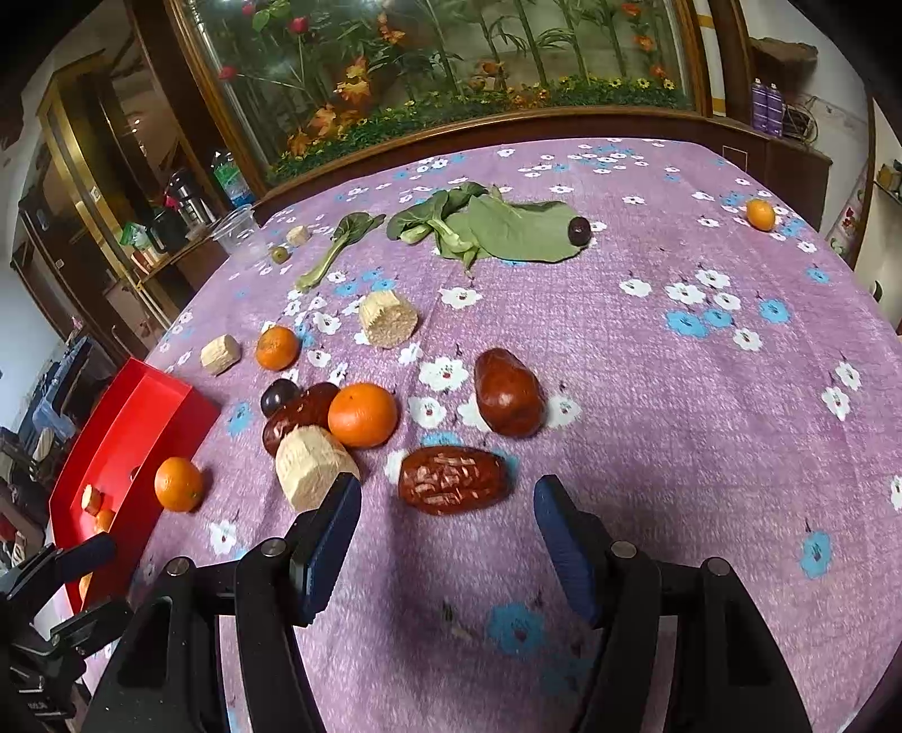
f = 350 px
Is the smooth jujube at (508, 393) too broad to fit between fingers with a 70 mm opening? Answer: No
With the wrinkled red jujube at (452, 480) as the goal, is the required motion of the sugarcane chunk to the left or to the right in the image? Answer: Right
In the wrist camera image, does the smooth jujube at (508, 393) need to be moved right or left to be at the sugarcane chunk? Answer: Left
Versus the smooth jujube at (508, 393), is the mandarin further right or further left in the image? Answer: Left
Does the wrinkled red jujube at (452, 480) measure wider than 16 mm? Answer: Yes
